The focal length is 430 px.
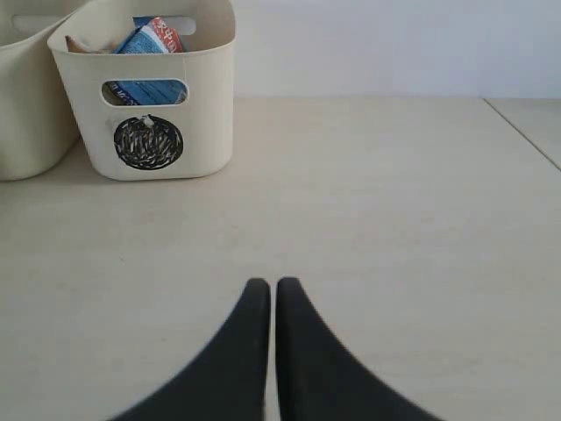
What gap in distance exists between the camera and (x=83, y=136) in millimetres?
447

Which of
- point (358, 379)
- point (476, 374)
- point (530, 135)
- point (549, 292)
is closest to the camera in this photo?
point (358, 379)

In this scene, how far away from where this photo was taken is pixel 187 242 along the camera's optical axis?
394 millimetres

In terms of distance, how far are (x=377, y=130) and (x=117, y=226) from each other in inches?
13.93

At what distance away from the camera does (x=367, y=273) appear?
36.5cm

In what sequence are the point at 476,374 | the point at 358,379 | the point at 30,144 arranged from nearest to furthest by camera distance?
the point at 358,379
the point at 476,374
the point at 30,144

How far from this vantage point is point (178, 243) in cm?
39.2

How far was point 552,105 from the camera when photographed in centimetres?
66.0

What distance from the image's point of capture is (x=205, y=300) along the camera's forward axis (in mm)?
339

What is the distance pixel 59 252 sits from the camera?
382mm

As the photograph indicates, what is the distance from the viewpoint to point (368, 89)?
65.9 centimetres

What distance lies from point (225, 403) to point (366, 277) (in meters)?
0.313

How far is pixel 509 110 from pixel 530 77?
0.060m

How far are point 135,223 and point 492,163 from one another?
40.7 centimetres

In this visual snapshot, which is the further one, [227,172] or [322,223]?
[227,172]

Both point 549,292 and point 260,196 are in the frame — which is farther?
point 260,196

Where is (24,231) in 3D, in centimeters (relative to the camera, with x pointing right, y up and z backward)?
(-23.5, -3.7, -40.3)

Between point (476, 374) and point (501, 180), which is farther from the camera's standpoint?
point (501, 180)

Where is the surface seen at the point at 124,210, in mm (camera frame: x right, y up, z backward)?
(-154, -19, -431)

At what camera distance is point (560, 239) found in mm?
405

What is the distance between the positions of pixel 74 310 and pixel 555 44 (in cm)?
68.6

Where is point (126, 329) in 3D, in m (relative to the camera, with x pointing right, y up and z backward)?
(-0.111, -0.100, -0.317)

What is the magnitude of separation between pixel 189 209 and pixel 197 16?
294 millimetres
